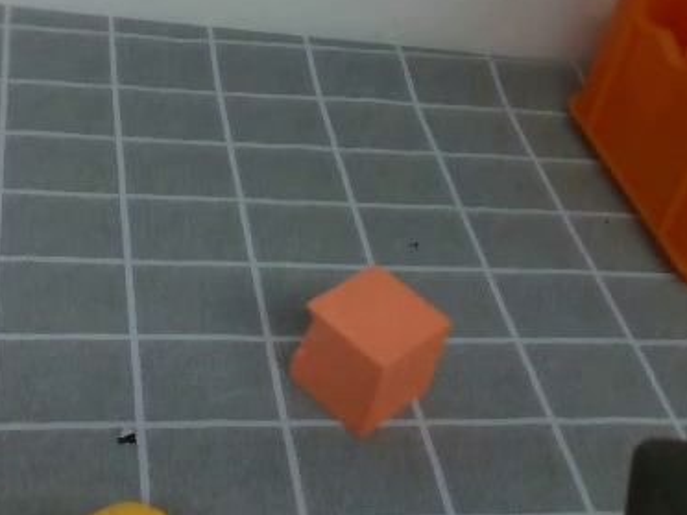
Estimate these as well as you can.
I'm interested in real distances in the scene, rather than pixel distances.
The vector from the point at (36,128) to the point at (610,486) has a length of 292 mm.
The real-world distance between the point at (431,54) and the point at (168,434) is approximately 318 mm.
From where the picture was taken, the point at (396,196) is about 522 mm away.
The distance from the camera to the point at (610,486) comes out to 415 mm.
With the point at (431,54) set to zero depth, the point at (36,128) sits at -125 mm.
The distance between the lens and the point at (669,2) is 539 mm.
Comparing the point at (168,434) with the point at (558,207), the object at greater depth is the point at (558,207).
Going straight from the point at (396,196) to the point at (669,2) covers 160 mm.
